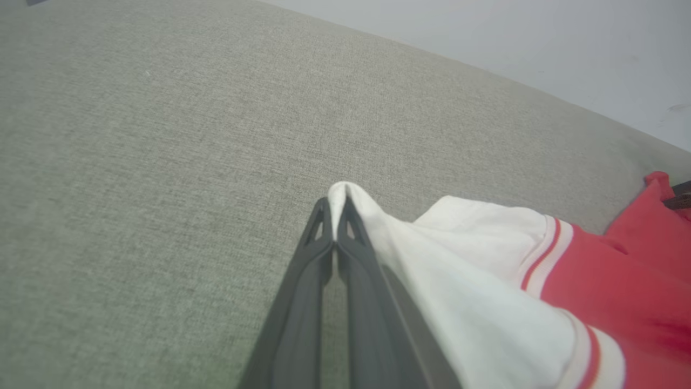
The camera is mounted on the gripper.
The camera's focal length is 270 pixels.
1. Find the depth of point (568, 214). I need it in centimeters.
19.0
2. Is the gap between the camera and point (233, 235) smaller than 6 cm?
no
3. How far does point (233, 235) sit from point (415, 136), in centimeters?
14.7
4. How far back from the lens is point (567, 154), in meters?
0.244
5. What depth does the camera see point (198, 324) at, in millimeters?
105
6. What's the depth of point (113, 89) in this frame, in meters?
0.166
